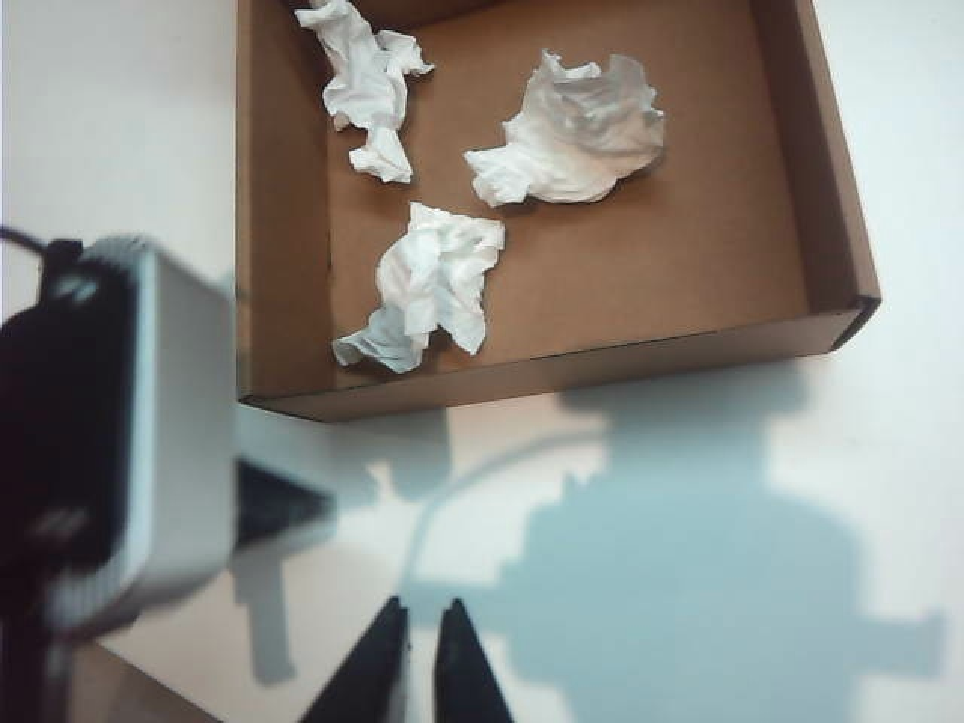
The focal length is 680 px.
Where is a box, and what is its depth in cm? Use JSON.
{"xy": [720, 256], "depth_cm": 25.9}
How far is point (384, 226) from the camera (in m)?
0.306
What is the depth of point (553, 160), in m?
0.261
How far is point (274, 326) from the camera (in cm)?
25.5
